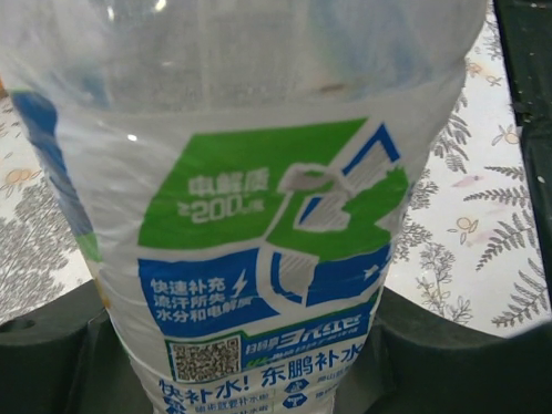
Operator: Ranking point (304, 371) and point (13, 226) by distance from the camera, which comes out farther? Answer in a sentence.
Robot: My answer is point (13, 226).
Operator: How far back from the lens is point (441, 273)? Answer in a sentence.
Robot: The depth is 240mm.
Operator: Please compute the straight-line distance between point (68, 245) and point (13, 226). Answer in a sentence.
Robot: It comes to 42mm.
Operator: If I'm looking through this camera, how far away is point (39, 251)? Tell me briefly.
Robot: Maybe 252mm.
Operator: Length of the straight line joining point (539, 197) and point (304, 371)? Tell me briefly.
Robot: roughly 242mm
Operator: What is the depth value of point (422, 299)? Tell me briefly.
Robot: Around 233mm.
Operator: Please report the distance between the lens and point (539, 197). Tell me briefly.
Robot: 265mm.
